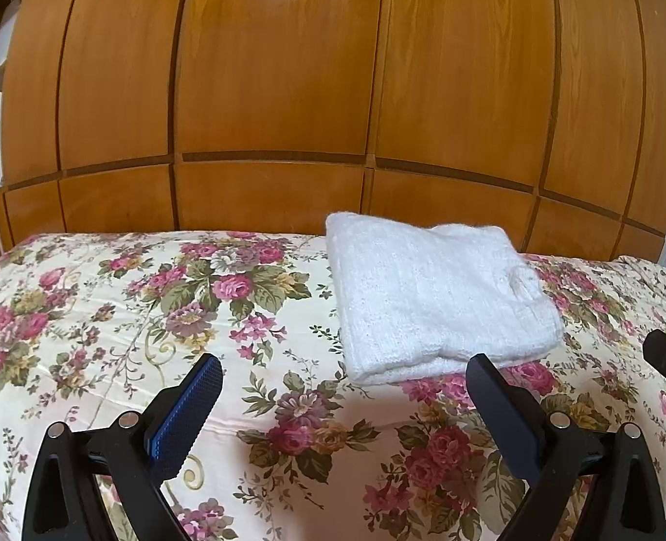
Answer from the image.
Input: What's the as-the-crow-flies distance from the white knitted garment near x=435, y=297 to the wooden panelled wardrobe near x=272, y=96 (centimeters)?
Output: 44.1 centimeters.
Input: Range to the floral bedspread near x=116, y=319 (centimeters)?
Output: 28.3 centimeters.
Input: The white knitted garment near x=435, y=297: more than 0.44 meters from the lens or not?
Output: No.
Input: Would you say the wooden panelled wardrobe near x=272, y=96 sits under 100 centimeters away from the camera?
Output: Yes.
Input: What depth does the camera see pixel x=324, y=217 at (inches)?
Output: 22.7 inches.
